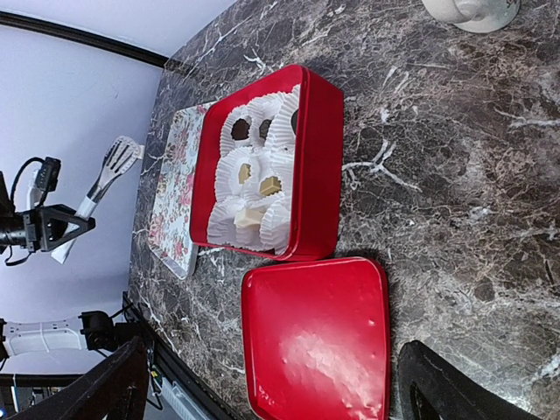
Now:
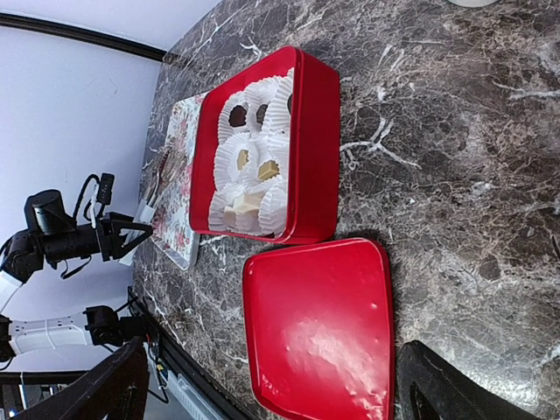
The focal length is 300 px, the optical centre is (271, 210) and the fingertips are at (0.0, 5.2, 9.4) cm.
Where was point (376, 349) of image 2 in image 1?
[373, 364]
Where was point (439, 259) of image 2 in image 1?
[436, 280]
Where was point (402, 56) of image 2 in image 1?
[407, 79]
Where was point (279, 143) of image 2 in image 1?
[282, 160]
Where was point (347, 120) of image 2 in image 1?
[350, 140]
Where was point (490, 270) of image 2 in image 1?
[485, 292]
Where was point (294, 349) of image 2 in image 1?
[291, 362]
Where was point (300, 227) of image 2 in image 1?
[302, 245]
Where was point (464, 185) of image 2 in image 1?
[462, 209]
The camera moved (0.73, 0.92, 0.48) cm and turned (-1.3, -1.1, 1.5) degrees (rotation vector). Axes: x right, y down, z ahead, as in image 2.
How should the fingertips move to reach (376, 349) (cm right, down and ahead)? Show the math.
In image 1: (373, 364)
Lens distortion: too large to triangulate
Depth ≈ 21.8 cm
Right of the camera ≈ 8.6 cm
Down from the camera ≈ 11.4 cm
From the fingertips = (right, down, depth) - fingertips = (8.6, 11.4, 21.8) - (0.0, 5.2, 9.4) = (8.6, 6.2, 12.4) cm
Between the fingers? no
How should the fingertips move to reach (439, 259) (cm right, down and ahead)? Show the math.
In image 1: (436, 280)
Lens distortion: too large to triangulate
Depth ≈ 19.1 cm
Right of the camera ≈ 12.1 cm
Down from the camera ≈ 3.5 cm
From the fingertips = (right, down, depth) - fingertips = (12.1, 3.5, 19.1) - (0.0, 5.2, 9.4) = (12.1, -1.7, 9.7) cm
Between the fingers? no
